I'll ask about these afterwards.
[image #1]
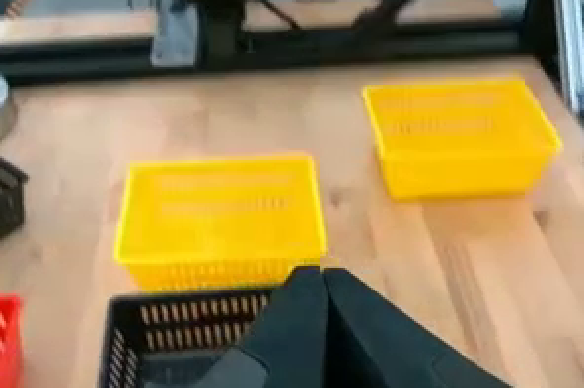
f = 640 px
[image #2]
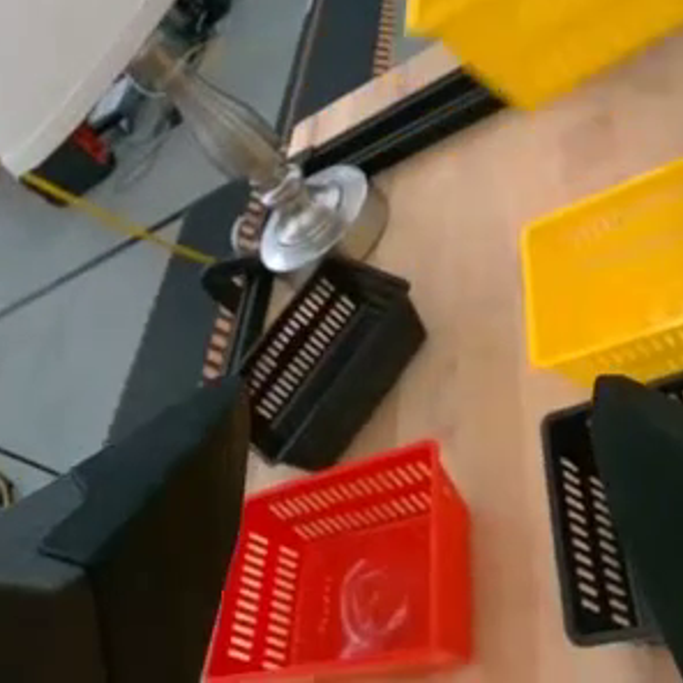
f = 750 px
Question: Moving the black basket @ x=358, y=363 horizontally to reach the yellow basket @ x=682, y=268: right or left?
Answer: right

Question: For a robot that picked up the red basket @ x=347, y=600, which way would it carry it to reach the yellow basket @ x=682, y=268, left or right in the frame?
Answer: right

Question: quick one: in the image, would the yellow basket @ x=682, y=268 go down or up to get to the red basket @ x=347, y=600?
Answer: down

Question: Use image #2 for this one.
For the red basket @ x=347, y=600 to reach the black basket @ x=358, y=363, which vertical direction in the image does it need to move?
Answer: up

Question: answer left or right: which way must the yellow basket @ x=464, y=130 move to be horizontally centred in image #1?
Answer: left

